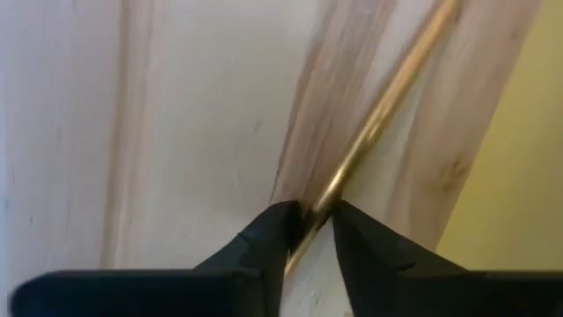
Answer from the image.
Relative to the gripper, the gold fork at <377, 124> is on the right.
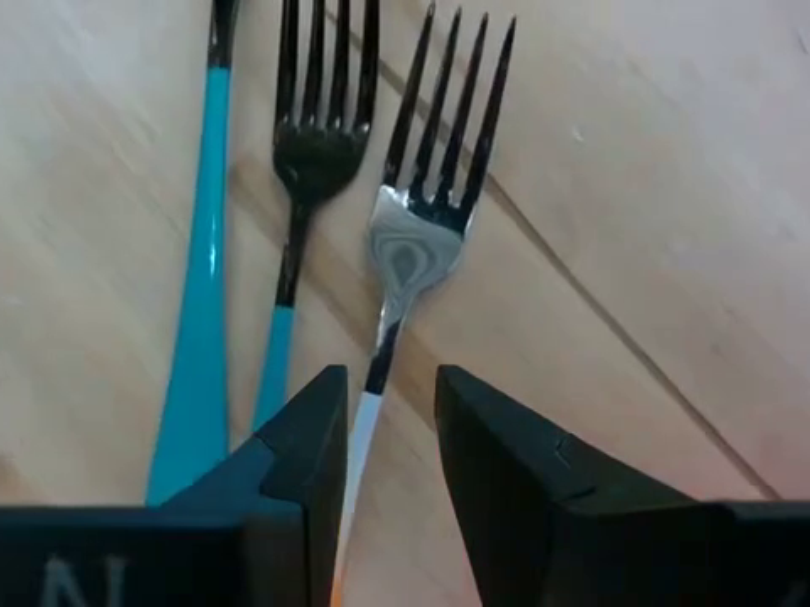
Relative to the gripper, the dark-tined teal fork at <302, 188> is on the left.
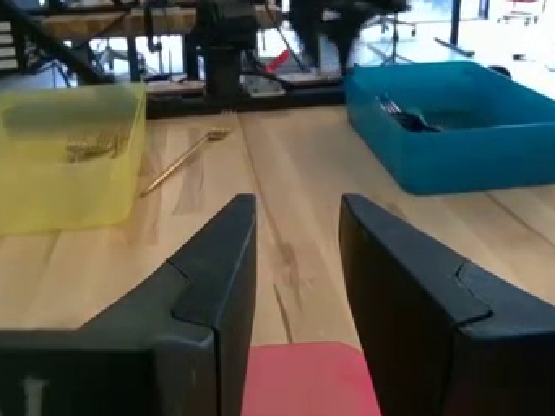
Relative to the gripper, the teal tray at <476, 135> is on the right.
